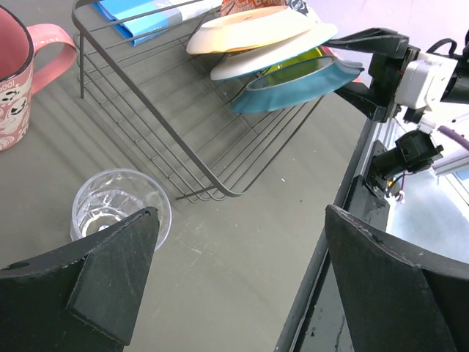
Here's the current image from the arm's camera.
Relative to the jaws, the side-to-side position of the pink mug is 18.0cm to the left.
For the fingers to line up with the white plate at x=235, y=65, the hand should shift 0.8cm to the left.
The approach depth from the fingertips to the white plate at x=235, y=65 is about 29.3cm.
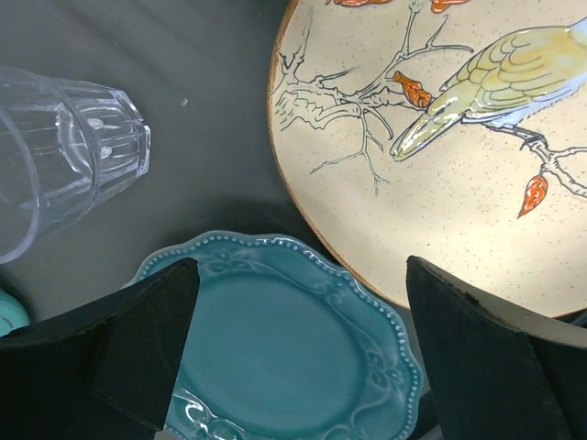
Relative to the jaws, the side-to-side position of the teal scalloped plate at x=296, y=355 is 0.2cm to the left.
